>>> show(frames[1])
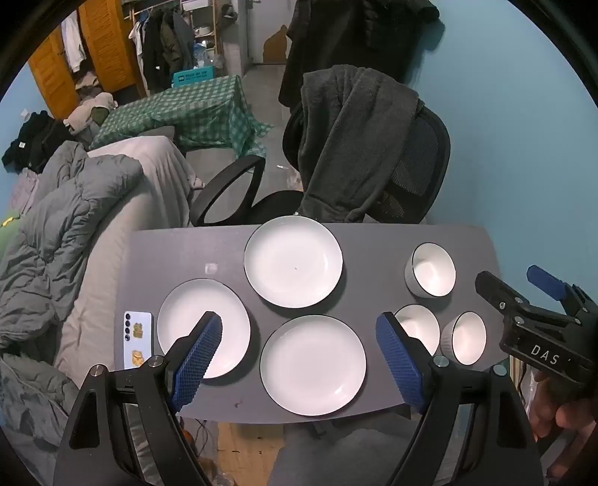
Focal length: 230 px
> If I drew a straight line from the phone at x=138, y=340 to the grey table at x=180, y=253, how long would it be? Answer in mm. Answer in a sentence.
The Euclidean distance from the phone at x=138, y=340 to the grey table at x=180, y=253 measures 187 mm.
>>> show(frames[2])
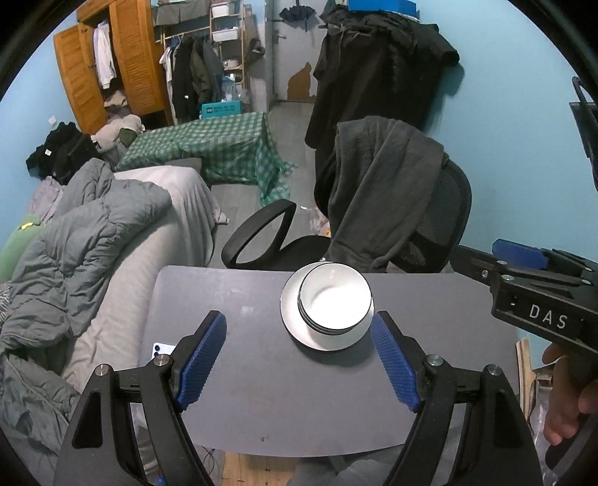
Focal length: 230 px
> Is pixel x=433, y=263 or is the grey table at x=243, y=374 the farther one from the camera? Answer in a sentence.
Of pixel x=433, y=263 and the grey table at x=243, y=374, the one with the larger depth is pixel x=433, y=263.
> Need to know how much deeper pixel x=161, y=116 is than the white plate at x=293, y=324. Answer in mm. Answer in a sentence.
Along the optical axis, pixel x=161, y=116 is offset behind the white plate at x=293, y=324 by 1202 mm.
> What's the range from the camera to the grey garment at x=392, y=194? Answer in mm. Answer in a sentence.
The grey garment at x=392, y=194 sits 524 mm from the camera.
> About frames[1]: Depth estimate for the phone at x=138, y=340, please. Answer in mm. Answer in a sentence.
The depth of the phone at x=138, y=340 is 322 mm.
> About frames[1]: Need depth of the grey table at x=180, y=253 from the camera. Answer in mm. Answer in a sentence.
The grey table at x=180, y=253 has a depth from the camera of 392 mm.
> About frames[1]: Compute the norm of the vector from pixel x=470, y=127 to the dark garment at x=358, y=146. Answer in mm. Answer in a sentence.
The direct distance between pixel x=470, y=127 and the dark garment at x=358, y=146 works out to 335 mm.
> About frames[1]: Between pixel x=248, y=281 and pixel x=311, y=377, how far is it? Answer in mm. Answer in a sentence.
The straight-line distance between pixel x=311, y=377 and pixel x=248, y=281 is 192 mm.
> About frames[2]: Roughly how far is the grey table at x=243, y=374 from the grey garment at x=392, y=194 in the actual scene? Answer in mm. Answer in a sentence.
From the grey table at x=243, y=374 to the grey garment at x=392, y=194 it is 514 mm.
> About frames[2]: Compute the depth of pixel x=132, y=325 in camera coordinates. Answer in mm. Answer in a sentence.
The photo places pixel x=132, y=325 at a depth of 590 mm.
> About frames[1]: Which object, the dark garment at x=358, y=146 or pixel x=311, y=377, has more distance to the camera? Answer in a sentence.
Between the dark garment at x=358, y=146 and pixel x=311, y=377, the one lying at greater depth is the dark garment at x=358, y=146.
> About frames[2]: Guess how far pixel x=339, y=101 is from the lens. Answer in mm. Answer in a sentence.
From the lens, pixel x=339, y=101 is about 794 mm away.
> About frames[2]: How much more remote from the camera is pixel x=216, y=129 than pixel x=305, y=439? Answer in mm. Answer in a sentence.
The extra depth of pixel x=216, y=129 over pixel x=305, y=439 is 1040 mm.
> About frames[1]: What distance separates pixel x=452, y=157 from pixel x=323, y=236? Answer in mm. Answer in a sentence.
The distance of pixel x=452, y=157 from pixel x=323, y=236 is about 457 mm.
